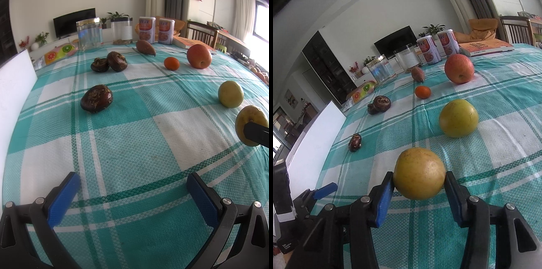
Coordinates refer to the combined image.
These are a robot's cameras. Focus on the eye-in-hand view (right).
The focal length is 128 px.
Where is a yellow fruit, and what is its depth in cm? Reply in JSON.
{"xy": [419, 173], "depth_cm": 9.4}
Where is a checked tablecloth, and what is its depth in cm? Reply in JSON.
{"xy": [521, 123], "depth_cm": 13.5}
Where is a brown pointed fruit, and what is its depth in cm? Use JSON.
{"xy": [418, 74], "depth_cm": 33.8}
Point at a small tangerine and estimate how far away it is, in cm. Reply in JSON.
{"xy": [422, 91], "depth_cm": 25.9}
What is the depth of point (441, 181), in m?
0.100
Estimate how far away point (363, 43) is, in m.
2.030
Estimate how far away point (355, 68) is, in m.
2.432
